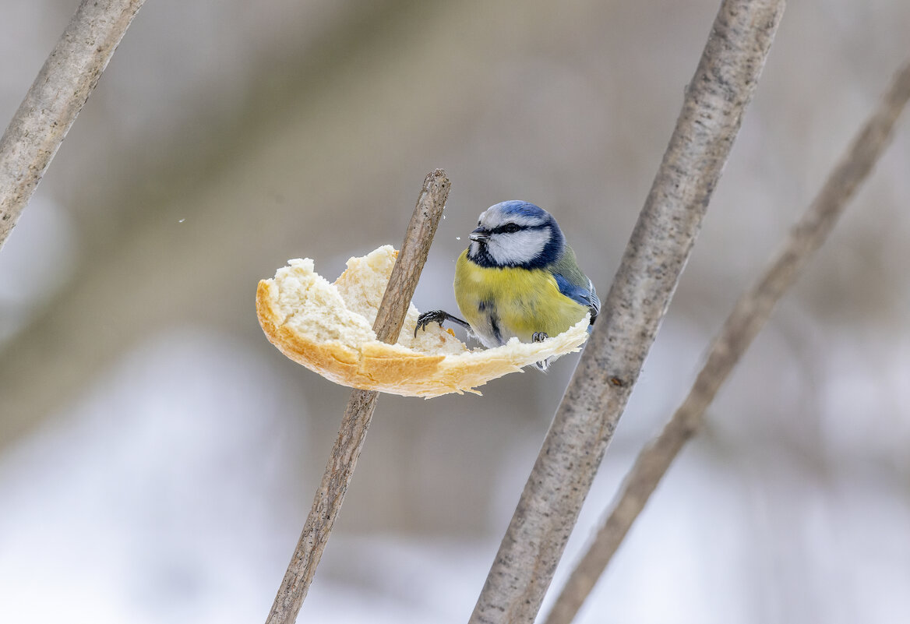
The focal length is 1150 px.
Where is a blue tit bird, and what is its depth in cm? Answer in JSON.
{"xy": [518, 278], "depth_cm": 33.0}
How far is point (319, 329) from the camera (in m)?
0.229
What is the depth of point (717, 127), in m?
0.192
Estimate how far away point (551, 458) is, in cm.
19.6
